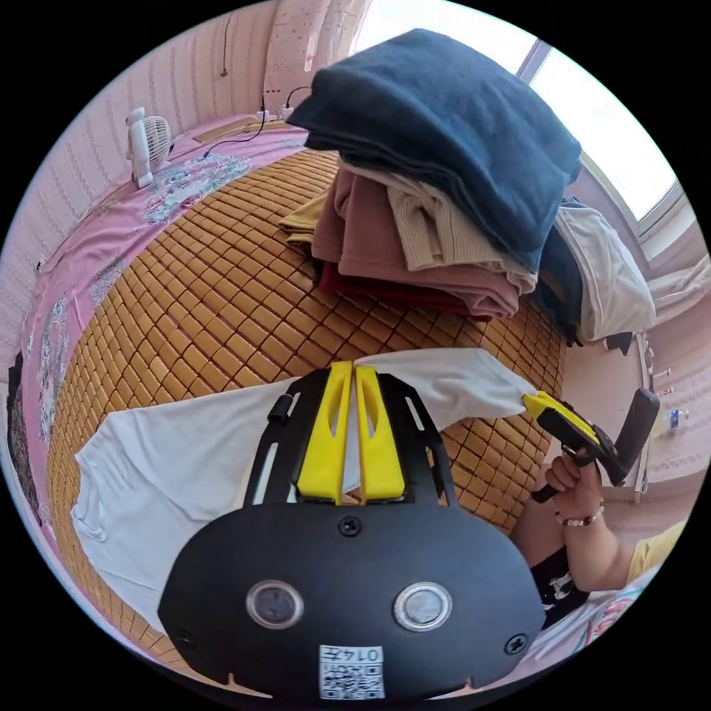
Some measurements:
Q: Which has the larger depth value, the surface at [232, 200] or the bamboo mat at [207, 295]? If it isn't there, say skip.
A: surface at [232, 200]
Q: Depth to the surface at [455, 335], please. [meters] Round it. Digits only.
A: 0.31
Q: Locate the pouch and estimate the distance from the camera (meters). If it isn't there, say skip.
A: skip
